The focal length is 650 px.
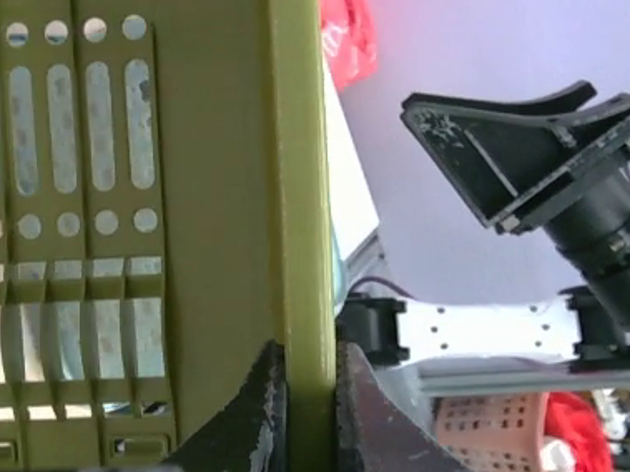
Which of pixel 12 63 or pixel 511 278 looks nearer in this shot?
pixel 12 63

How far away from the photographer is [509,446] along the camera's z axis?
95.6 centimetres

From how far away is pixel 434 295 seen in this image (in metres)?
0.967

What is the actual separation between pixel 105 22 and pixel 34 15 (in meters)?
0.022

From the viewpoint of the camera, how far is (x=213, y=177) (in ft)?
0.630

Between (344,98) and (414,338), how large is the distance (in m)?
0.410

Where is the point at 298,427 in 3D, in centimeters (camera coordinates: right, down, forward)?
(-0.2, 2.8, 9.2)

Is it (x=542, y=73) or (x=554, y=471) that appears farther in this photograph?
(x=554, y=471)

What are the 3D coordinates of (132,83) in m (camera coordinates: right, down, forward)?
(-0.054, -0.045, 0.193)

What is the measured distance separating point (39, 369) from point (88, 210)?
0.051m

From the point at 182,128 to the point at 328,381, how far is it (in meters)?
0.108

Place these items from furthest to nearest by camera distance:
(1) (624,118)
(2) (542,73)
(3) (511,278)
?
(3) (511,278) > (2) (542,73) > (1) (624,118)

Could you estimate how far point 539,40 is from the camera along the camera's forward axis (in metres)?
0.784

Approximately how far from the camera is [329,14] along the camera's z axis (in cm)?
77.8

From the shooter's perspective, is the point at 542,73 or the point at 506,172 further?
the point at 542,73

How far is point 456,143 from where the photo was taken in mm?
367

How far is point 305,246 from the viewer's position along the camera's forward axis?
0.112 metres

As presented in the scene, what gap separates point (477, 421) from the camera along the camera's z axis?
101.0cm

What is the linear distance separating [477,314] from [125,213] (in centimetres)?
49.6

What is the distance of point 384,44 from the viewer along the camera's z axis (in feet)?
2.823

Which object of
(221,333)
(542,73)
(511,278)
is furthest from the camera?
(511,278)

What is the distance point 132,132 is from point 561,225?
0.937 feet

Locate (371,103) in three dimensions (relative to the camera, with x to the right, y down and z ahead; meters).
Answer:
(0.076, -0.178, 0.891)
